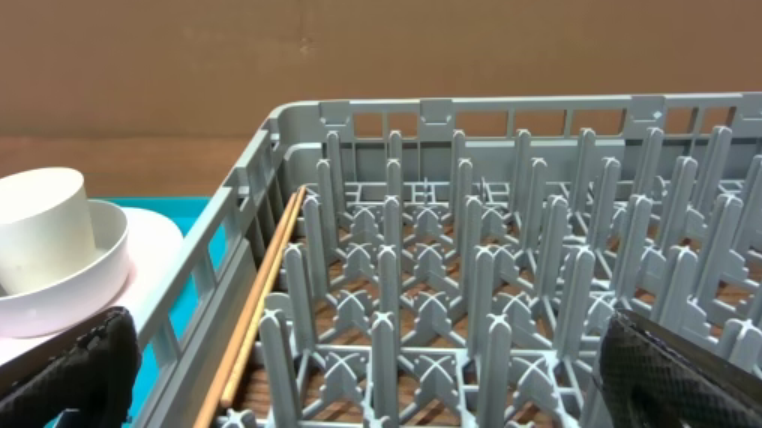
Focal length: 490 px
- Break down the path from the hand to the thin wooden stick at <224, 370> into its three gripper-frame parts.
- Left by 8.2 centimetres, down by 15.4 centimetres, forward by 12.7 centimetres
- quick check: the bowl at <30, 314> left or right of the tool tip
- Left
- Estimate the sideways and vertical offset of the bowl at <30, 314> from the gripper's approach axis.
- Left by 22.0 centimetres, down by 15.2 centimetres
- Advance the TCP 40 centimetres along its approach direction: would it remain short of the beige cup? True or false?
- False
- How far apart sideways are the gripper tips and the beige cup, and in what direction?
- Left by 22.0 centimetres
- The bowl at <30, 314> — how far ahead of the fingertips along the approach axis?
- 16.8 centimetres
